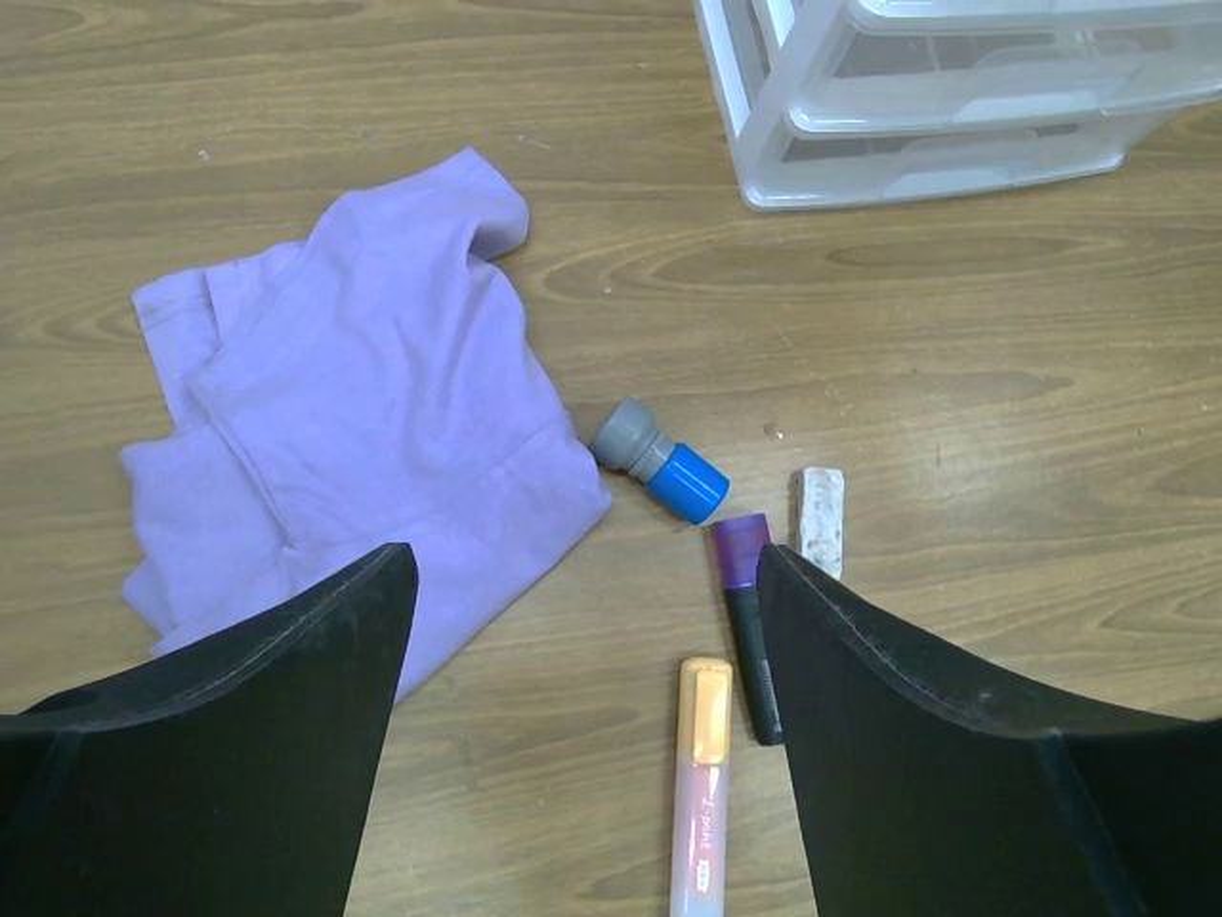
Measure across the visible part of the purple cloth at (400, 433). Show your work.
Real size ≈ 18.0 cm
Opposite edges: (133, 509), (552, 390)
Size in pixels = √((552 - 133)² + (509 - 390)²) = 436 px
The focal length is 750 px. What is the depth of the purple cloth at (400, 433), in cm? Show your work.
Distance = focal length · real size / size in pixels = 750 · 18.0 / 436 = 31.0 cm
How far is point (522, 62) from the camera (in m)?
0.398
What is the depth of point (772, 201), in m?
0.395
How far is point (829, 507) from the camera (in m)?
0.363
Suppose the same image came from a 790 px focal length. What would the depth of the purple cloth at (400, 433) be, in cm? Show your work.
Distance = focal length · real size / size in pixels = 790 · 18.0 / 436 = 32.6 cm
